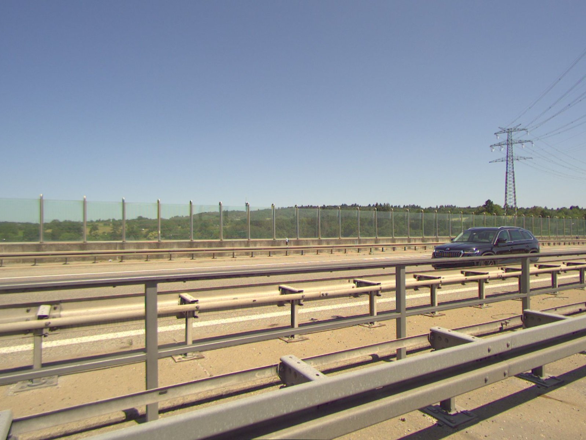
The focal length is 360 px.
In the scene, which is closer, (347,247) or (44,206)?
(44,206)

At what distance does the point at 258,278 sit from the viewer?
37.5 feet

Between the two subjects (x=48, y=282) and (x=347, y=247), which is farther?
(x=347, y=247)

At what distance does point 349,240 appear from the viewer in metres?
29.7

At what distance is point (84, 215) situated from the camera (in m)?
20.1

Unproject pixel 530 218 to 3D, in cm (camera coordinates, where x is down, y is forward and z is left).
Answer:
(-14, 4497, -2946)

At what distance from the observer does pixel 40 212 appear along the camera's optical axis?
19.1m

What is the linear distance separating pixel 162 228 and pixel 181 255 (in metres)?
1.96

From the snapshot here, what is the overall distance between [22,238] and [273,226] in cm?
1473

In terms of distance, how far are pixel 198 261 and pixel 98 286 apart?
982cm

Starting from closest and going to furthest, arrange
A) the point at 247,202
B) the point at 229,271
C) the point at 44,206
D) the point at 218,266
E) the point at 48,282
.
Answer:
the point at 48,282, the point at 229,271, the point at 218,266, the point at 44,206, the point at 247,202

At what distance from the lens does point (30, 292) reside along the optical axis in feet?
29.8

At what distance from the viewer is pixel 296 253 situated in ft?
81.8

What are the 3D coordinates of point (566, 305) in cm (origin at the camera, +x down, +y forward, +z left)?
(141, 623, -470)

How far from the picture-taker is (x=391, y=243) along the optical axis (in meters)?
30.6

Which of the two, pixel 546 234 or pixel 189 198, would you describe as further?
pixel 546 234

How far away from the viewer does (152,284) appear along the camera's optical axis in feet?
34.8

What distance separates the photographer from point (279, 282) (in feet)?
33.7

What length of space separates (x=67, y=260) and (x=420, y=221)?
94.0ft

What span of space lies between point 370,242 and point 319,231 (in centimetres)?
447

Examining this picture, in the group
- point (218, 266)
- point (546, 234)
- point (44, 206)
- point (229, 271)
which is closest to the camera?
point (229, 271)

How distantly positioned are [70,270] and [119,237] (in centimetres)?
657

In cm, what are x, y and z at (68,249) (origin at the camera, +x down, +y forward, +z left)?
(146, 1859, 1165)
